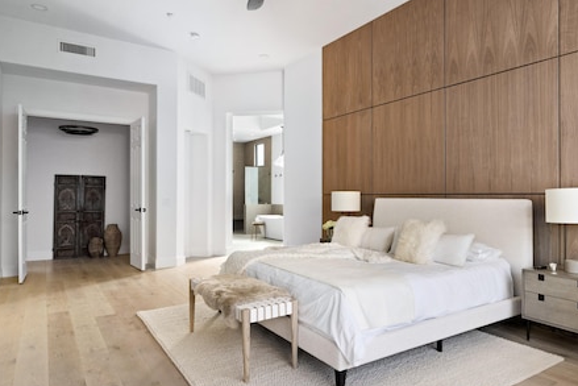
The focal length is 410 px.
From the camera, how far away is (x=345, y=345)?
2.40 meters

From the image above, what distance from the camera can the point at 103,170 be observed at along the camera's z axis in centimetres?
836

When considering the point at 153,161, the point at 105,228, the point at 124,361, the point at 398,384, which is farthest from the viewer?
the point at 105,228

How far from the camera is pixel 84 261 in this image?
757 centimetres

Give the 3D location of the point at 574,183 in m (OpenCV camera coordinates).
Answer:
(2.38, -0.08, 3.16)

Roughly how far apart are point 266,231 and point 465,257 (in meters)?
8.41

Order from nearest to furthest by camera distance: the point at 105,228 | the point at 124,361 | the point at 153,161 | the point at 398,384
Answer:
the point at 398,384 < the point at 124,361 < the point at 153,161 < the point at 105,228

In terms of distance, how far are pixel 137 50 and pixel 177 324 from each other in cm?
458

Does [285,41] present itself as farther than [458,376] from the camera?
Yes

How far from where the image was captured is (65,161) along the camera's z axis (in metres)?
8.11

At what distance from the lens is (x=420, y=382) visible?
2.50 m

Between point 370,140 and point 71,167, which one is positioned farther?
point 71,167

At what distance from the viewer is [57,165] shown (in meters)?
8.05

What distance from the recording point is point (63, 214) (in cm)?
810

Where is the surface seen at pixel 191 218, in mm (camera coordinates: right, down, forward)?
(-1821, 478, 7989)

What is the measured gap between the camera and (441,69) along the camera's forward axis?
4352 millimetres

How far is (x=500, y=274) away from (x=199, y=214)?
19.1 feet

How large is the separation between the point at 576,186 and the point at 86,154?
26.5 feet

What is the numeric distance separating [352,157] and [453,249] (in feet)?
8.42

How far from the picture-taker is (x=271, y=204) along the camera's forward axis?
12909 mm

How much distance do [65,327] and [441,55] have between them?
458cm

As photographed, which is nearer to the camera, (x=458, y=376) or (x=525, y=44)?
(x=458, y=376)

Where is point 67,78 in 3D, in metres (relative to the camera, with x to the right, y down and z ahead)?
(-3.28, -1.72, 6.51)
